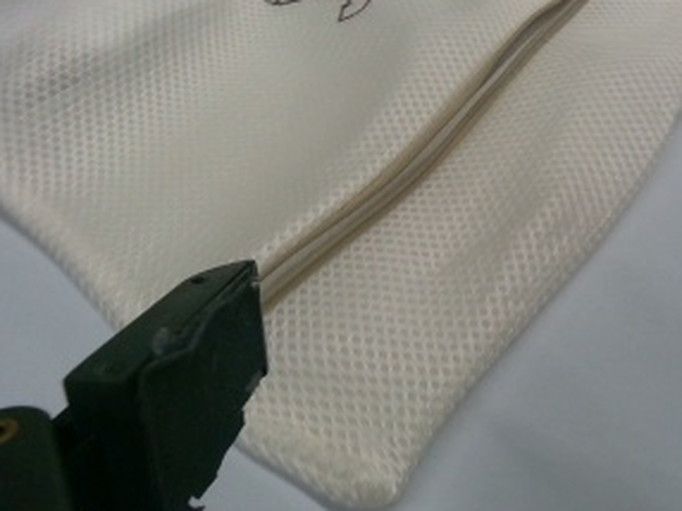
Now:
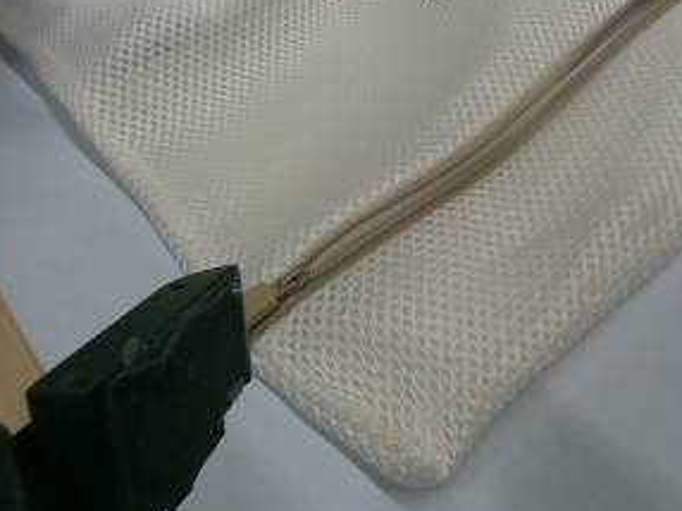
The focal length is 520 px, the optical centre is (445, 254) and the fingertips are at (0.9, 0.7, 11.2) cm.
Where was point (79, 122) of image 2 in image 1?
out of view
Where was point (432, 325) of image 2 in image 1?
[369, 350]
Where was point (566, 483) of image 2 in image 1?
[508, 485]
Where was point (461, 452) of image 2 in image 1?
[408, 469]
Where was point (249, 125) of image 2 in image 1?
[162, 161]
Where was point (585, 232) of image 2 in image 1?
[504, 245]
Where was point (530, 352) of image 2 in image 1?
[463, 365]
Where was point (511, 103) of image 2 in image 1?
[426, 124]
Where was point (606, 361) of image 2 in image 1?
[535, 366]
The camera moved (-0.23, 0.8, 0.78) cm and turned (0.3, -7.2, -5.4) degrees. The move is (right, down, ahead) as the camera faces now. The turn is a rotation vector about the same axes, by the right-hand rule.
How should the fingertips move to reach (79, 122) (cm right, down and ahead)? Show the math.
Match in image 1: out of view, so can't triangulate
Estimated depth ≈ 22.7 cm
Right of the camera = (x − centre x) × depth / focal length = (79 − 445) × 22.7 / 520 = -16.0 cm
Down from the camera = (y − centre y) × depth / focal length = (122 − 254) × 22.7 / 520 = -5.8 cm
From the fingertips = (right, down, depth) − fingertips = (-16.0, -5.8, 22.7) − (0.9, 0.7, 11.2) = (-16.9, -6.5, 11.5) cm
If I closed now, would that point be between the fingertips? no
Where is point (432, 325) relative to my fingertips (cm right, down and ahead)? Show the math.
Match in image 1: (369, 350)
Lens distortion: small
With the camera's turn undone = (369, 350) rotated by (-0.3, 7.2, 5.4) degrees = (426, 347)
Shift in y = 347 − 325 = 22 px
Pixels from centre = 347 − 254 = 93 px
Depth = (focal length × move down − pixels from centre × move ahead) / shift = (520 × 0.8 − 93 × 0.78) / 22 = (416 − 72.54) / 22 = 343.46 / 22 = 15.6 cm
Right of the camera = (x − centre x) × depth / focal length = (432 − 445) × 15.6 / 520 = -0.4 cm
Down from the camera = (y − centre y) × depth / focal length = (325 − 254) × 15.6 / 520 = 2.1 cm
From the fingertips = (right, down, depth) − fingertips = (-0.4, 2.1, 15.6) − (0.9, 0.7, 11.2) = (-1.3, 1.4, 4.4) cm
If I closed now, would that point be between the fingertips? no
